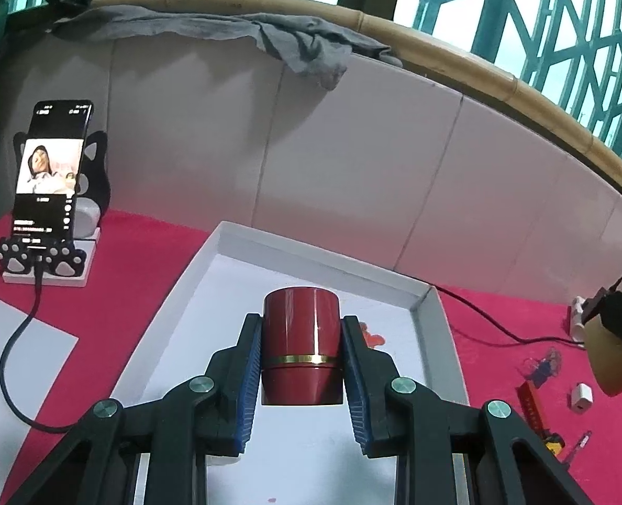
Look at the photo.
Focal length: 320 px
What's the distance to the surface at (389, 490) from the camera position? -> 18.5 cm.
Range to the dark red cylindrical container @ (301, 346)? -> 9.7 cm.
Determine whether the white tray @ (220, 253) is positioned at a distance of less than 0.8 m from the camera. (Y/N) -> Y.
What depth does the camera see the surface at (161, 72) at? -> 27.6 cm.
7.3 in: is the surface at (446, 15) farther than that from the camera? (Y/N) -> Y.
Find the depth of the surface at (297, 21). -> 26.2 cm.
